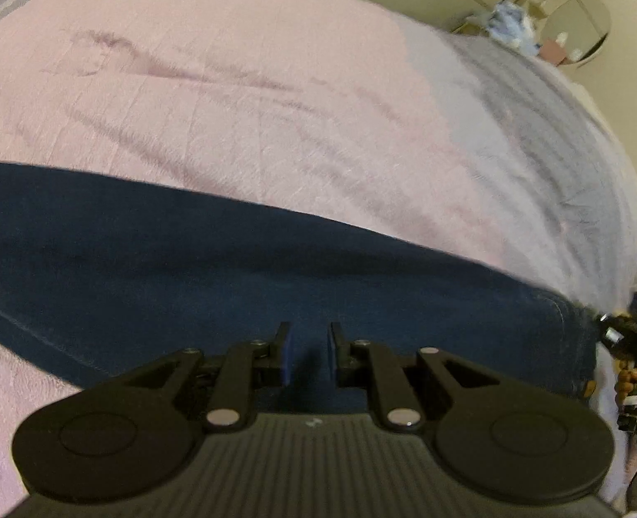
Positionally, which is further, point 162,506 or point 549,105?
point 549,105

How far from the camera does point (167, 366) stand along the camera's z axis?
0.09 meters

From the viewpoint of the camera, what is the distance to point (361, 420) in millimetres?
64

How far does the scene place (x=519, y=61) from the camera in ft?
2.11

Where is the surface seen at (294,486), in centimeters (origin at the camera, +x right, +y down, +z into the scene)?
(-0.4, 4.1, 4.4)

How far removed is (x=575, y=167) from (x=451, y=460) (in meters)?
0.81

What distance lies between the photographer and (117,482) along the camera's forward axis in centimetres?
3.6

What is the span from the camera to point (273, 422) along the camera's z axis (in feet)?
0.21

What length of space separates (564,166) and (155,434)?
0.81 metres

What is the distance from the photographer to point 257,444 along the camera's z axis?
2.16 inches

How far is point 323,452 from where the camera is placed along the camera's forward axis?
0.05 meters

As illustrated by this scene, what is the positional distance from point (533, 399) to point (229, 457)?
74mm

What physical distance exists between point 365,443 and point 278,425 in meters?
0.02

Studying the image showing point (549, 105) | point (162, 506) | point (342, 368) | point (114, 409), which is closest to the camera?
point (162, 506)

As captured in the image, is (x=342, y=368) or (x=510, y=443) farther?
(x=342, y=368)

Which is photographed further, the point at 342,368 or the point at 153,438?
the point at 342,368

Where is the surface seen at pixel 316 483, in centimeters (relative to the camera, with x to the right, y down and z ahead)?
(0.0, 4.0, 4.5)

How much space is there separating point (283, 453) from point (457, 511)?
3.6 cm

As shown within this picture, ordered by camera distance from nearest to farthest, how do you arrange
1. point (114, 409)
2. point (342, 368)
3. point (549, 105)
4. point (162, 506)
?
point (162, 506) → point (114, 409) → point (342, 368) → point (549, 105)

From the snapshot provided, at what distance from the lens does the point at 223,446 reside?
0.176 feet

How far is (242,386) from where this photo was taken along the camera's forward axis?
0.08 meters

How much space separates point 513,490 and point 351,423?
0.04 meters

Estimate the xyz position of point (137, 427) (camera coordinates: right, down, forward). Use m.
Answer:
(-0.041, 0.038, 0.053)
